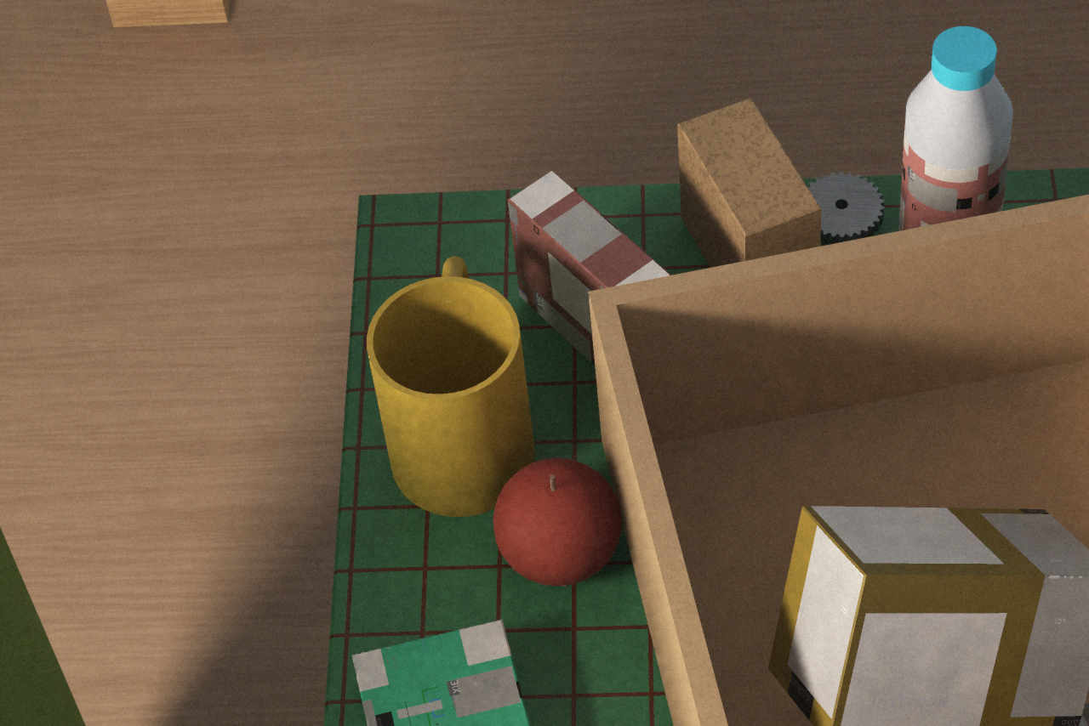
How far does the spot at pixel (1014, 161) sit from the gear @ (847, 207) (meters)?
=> 1.03
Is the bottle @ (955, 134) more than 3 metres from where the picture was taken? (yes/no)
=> No
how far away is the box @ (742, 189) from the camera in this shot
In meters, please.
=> 1.30
